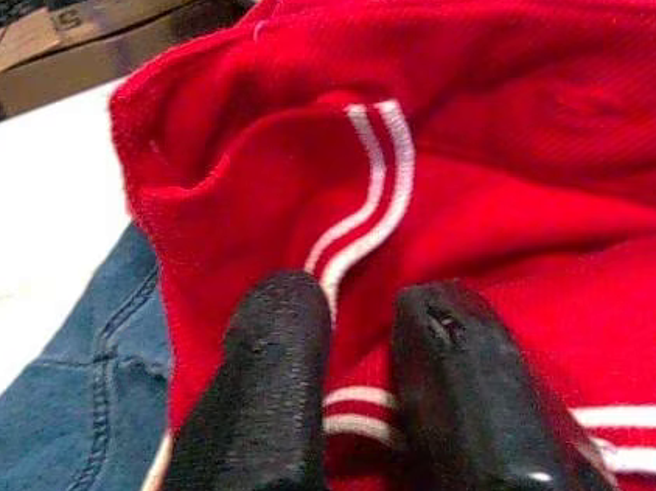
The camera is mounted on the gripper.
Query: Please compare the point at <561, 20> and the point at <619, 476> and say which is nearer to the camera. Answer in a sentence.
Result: Of the point at <561, 20> and the point at <619, 476>, nearest the camera position is the point at <619, 476>.
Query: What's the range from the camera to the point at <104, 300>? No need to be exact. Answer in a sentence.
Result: The camera is separated from the point at <104, 300> by 24 centimetres.
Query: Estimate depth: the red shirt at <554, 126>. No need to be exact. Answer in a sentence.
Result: The red shirt at <554, 126> lies at roughly 11 centimetres from the camera.
